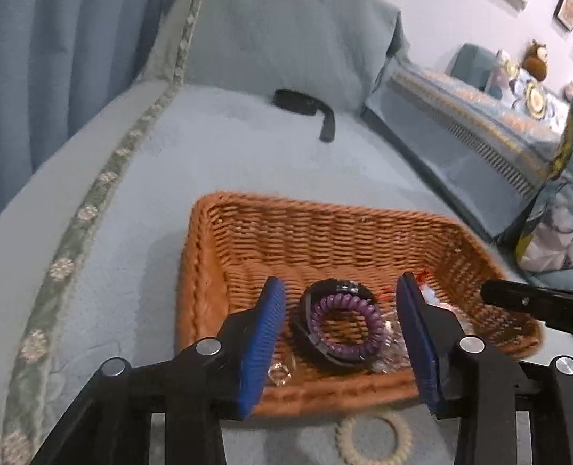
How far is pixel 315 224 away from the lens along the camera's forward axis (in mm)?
315

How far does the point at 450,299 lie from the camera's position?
31.8cm

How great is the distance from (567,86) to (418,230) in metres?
1.961

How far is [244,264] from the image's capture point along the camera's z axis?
0.304 metres

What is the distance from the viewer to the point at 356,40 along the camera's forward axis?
3.130 ft

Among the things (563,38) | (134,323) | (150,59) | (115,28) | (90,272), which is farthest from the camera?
(563,38)

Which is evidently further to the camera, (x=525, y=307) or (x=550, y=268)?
(x=550, y=268)

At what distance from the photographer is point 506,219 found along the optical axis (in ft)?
1.618

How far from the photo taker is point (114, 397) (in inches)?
2.66

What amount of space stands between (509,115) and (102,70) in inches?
37.81

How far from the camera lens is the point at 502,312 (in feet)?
0.864

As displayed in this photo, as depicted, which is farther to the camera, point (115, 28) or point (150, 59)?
point (150, 59)

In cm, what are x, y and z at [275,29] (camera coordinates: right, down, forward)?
(-5.8, -63.5, 89.7)

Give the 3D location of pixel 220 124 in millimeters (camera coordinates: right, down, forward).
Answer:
(-143, -220, 648)

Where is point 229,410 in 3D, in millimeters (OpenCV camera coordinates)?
(-15, 44, 72)

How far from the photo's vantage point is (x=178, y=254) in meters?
0.308

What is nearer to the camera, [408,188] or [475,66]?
[408,188]

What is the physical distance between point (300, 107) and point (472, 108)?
484mm

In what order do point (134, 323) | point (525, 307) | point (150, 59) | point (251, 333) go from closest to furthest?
point (251, 333) < point (525, 307) < point (134, 323) < point (150, 59)

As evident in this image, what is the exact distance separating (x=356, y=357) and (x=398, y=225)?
168 mm

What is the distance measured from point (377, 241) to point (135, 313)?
0.245 meters

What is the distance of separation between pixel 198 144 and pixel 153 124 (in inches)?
5.05

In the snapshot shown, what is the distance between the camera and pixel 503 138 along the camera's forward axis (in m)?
0.543
